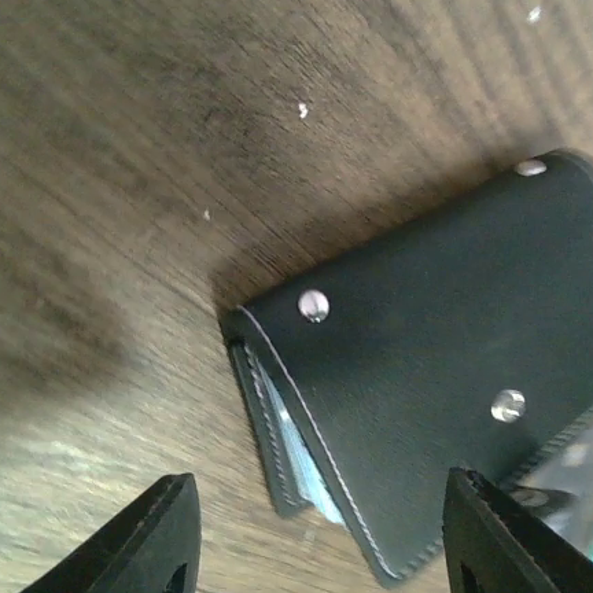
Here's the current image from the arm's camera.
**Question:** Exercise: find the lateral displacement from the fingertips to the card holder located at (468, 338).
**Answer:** Right 36mm.

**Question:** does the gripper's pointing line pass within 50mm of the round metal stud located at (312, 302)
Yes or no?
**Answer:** Yes.

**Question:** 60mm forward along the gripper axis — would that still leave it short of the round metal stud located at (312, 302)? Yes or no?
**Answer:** No.

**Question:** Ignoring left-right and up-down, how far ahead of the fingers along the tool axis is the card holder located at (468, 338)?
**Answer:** 44mm.

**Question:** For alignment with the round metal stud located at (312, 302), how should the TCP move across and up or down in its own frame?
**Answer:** Left 2mm, then up 25mm.

